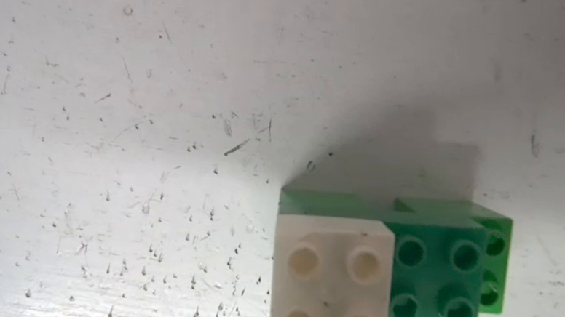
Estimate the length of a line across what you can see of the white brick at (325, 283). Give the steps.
Real size ≈ 3.2 cm
Edges: (273, 279), (390, 288)
Apparent size = √((390 - 273)² + (288 - 279)²) = 117 px
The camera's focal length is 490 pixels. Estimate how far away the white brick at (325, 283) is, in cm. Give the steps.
Depth = focal length × real size / apparent size = 490 × 3.2 / 117 = 13.4 cm
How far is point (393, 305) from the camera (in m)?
0.147
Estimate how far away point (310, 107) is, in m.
0.199
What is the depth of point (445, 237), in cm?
14.6
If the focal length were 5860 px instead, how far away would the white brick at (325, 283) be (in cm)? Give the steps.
Depth = focal length × real size / apparent size = 5860 × 3.2 / 117 = 160.3 cm
